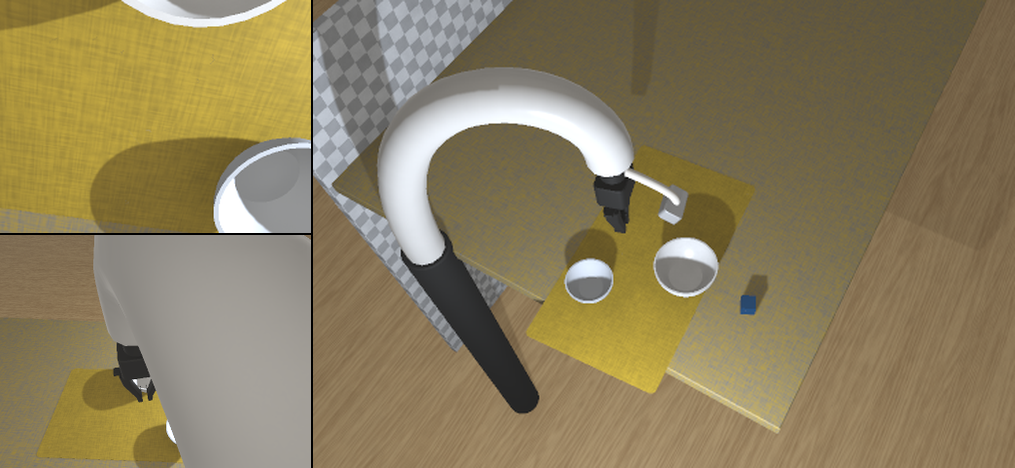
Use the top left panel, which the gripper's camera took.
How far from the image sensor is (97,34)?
17.1 cm

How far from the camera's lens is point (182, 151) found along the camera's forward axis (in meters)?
0.204

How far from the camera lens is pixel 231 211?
21.1 centimetres

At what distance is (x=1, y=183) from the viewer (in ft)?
0.676

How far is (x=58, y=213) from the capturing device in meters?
0.219

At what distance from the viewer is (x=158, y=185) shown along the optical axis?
21.4 centimetres

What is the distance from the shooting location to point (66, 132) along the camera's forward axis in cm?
19.4

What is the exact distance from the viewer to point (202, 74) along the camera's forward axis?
0.604 ft

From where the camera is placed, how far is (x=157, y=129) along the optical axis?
196 mm
